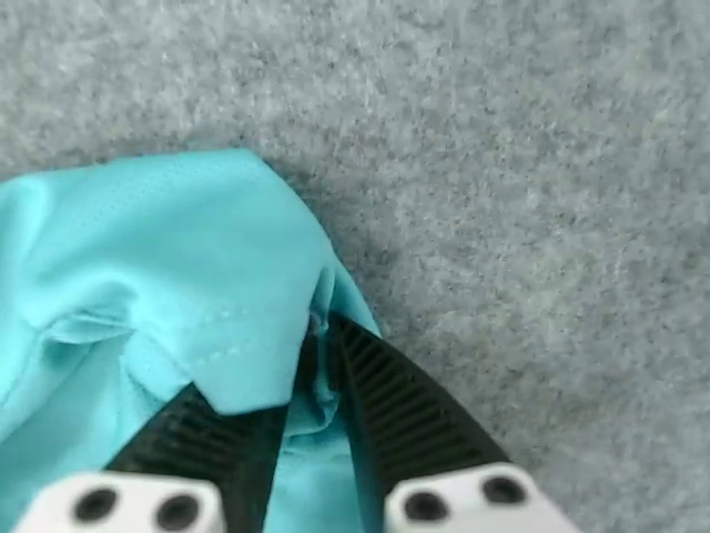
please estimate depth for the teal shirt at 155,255 0.105 m
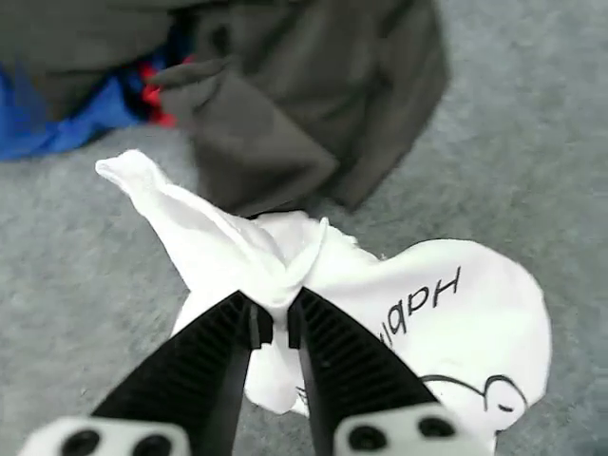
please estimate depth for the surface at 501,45 0.245 m
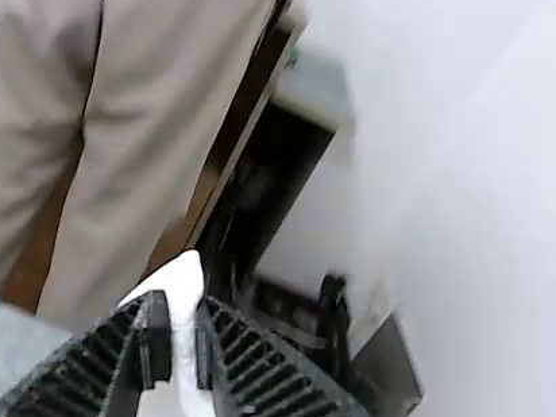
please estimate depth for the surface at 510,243 1.213 m
